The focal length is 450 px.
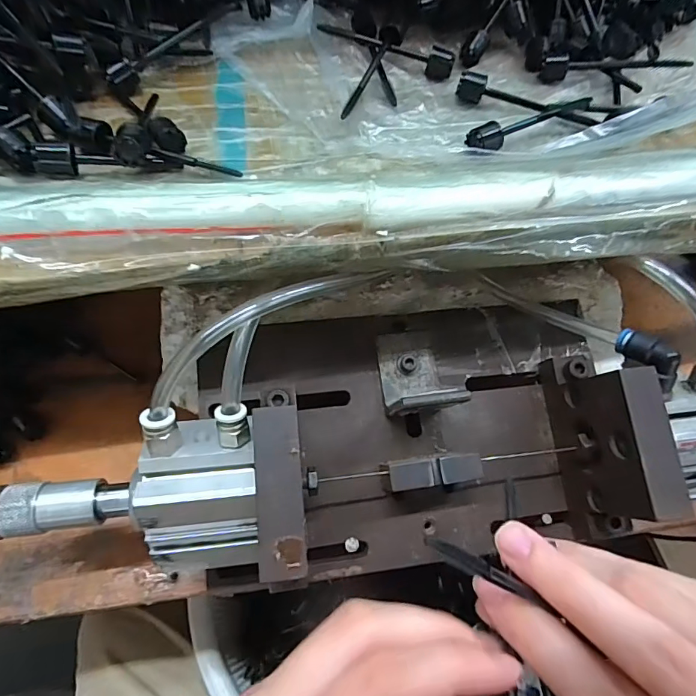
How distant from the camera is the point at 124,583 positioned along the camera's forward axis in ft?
0.841

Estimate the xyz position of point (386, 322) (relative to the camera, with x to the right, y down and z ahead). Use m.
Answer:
(0.024, -0.016, 0.286)

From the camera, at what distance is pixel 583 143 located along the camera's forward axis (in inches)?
8.20

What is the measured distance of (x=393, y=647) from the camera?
0.431 ft

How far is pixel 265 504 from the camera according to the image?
189mm

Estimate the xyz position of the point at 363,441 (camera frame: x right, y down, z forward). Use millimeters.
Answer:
(9, 55, 265)

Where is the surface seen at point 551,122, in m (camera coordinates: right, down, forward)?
(0.121, -0.134, 0.269)

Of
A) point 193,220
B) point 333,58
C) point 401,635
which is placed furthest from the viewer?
point 333,58

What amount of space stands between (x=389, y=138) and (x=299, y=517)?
7.93 inches

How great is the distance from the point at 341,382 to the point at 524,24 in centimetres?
26.2

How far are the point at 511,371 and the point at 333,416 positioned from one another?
0.116 meters

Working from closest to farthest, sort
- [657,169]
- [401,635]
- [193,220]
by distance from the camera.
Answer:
[401,635] < [193,220] < [657,169]

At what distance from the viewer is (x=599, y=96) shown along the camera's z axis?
285mm

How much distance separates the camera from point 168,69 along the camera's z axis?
10.66 inches

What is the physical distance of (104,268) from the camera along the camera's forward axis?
0.195 m

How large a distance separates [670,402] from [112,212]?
280 millimetres

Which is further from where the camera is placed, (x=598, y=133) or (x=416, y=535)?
(x=416, y=535)

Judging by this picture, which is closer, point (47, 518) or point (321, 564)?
point (47, 518)

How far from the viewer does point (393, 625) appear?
0.451 ft

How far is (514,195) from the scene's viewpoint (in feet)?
0.699

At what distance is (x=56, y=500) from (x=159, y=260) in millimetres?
121

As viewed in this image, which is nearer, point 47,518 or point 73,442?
point 47,518

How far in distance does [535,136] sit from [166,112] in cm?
21.0
